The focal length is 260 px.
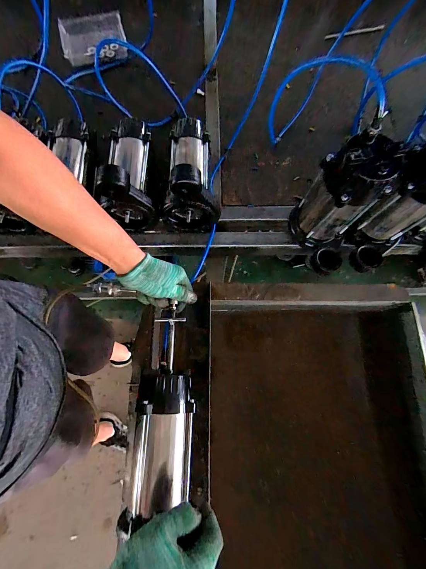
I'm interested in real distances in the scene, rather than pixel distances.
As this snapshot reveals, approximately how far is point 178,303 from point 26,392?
24.9cm

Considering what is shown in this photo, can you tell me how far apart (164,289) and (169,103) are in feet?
2.15

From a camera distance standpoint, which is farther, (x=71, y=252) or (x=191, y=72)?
(x=191, y=72)

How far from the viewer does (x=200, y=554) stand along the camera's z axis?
0.28 metres

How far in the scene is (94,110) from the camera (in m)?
0.69

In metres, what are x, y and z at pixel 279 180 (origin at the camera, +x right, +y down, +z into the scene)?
(0.160, -0.251, 0.633)

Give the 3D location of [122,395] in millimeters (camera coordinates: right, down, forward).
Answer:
(-419, 513, 1210)

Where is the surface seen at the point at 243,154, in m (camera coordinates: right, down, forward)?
(0.077, -0.328, 0.663)

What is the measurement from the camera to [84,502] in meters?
1.08

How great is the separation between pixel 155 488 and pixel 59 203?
0.42 m

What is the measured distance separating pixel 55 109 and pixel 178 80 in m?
0.40

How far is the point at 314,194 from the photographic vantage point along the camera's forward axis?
0.50 m

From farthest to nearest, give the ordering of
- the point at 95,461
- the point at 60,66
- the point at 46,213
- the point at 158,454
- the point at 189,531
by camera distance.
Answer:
the point at 95,461, the point at 60,66, the point at 158,454, the point at 46,213, the point at 189,531

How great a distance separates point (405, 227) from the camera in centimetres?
50.4

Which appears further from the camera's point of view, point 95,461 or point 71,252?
point 95,461

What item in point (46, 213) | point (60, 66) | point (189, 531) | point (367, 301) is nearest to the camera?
point (189, 531)

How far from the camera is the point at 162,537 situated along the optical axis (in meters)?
0.28

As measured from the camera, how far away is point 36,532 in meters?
1.09

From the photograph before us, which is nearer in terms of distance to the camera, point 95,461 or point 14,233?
point 14,233

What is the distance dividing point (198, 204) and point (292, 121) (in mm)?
396

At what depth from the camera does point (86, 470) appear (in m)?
1.12

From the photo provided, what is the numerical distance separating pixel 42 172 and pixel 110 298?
912 mm

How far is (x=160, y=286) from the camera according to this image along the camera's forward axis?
0.43m
